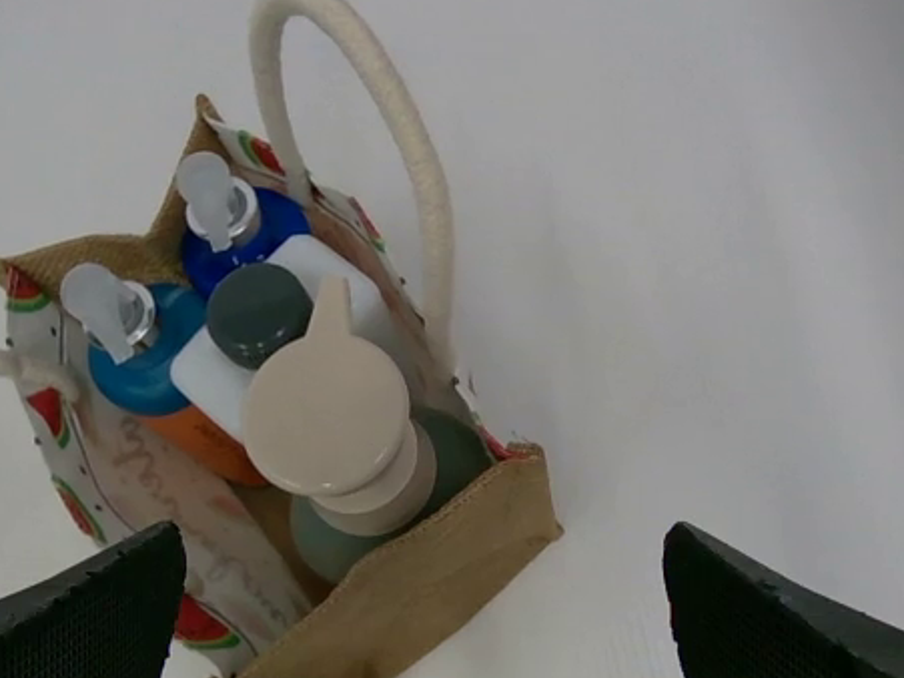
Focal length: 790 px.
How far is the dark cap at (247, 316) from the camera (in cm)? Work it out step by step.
Actual size ≈ 3.5 cm
Edges: (214, 342), (298, 280)
Size in the image = √((298 − 214)² + (342 − 280)²) = 104 px
Depth = focal length × actual size / size in the image = 790 × 3.5 / 104 = 26.6 cm
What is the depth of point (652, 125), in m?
0.47
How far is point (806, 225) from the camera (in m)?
0.44
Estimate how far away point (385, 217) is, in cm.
47.8
